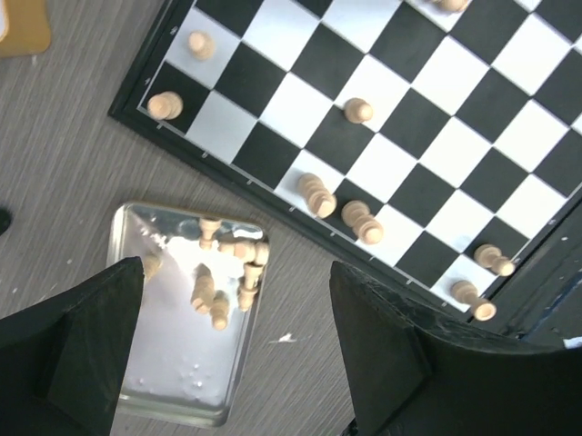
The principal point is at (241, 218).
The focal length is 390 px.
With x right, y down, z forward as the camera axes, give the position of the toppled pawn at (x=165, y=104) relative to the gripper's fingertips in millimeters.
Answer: -41, -85, 79
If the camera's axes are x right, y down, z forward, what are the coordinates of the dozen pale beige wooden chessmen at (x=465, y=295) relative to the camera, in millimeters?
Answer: 163, 56, 285
